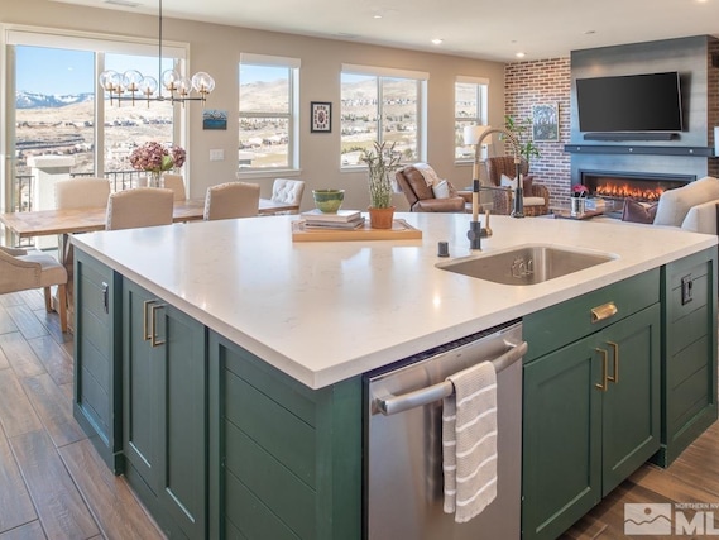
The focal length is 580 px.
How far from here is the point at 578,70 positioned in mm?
9042

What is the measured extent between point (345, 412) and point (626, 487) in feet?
5.17

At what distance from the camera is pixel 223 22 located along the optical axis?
21.7 ft

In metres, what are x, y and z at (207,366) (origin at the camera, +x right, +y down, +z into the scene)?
(-0.41, 0.26, 1.55)

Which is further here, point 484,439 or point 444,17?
point 444,17

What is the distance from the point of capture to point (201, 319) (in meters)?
1.50

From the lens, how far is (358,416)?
121cm

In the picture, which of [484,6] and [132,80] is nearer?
[132,80]

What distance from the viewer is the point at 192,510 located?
1704mm

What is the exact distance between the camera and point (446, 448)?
1313mm

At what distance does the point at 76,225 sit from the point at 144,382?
2.38 metres

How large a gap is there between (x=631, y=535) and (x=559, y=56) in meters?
9.07

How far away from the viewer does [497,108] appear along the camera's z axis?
406 inches

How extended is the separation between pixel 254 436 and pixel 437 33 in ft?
23.5

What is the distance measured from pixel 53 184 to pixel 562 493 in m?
5.81

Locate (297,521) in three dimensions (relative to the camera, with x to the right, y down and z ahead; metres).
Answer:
(-0.14, 0.55, 1.26)

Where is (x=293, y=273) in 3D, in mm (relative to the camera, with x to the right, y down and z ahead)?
(-215, 12, 1889)

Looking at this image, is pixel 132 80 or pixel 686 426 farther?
pixel 132 80

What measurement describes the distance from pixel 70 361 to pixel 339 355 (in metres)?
2.98

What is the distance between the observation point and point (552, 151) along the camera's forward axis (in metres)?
9.90

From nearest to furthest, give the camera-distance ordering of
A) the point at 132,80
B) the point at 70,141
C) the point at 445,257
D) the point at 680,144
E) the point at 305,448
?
the point at 305,448 < the point at 445,257 < the point at 132,80 < the point at 70,141 < the point at 680,144

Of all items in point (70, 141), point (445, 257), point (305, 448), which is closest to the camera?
point (305, 448)

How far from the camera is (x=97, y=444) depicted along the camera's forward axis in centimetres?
246
